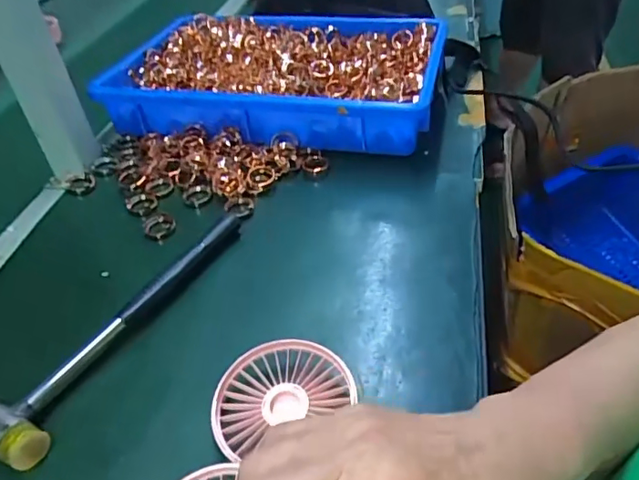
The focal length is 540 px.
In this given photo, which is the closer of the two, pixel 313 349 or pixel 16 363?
pixel 313 349

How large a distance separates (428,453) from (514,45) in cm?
167.1

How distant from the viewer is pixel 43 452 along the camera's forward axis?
331 millimetres

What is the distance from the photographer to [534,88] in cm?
149.1

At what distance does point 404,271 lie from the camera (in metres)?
0.435

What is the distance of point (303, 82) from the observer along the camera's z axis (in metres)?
0.642

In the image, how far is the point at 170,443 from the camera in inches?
13.07

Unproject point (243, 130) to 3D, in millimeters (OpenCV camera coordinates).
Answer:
(-79, -114, 570)

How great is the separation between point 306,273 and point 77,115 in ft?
1.021

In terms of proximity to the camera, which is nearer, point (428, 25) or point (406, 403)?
point (406, 403)

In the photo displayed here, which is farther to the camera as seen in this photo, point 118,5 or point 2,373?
point 118,5

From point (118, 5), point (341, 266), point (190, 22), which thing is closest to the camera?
point (341, 266)

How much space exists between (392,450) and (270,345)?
0.190 metres

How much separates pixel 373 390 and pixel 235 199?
236mm

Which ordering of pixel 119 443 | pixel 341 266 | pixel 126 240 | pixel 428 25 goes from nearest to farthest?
pixel 119 443
pixel 341 266
pixel 126 240
pixel 428 25

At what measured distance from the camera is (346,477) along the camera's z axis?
0.572 ft

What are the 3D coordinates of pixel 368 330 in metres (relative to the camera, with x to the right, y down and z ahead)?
(0.036, 0.065, 0.389)

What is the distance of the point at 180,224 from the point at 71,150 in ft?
0.523

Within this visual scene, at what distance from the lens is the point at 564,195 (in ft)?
2.712

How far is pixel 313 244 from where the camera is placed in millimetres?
460

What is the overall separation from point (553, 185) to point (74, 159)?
0.655m

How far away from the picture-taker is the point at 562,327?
54.1cm

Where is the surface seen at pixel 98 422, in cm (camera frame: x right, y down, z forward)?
(-14.1, 11.7, 35.1)
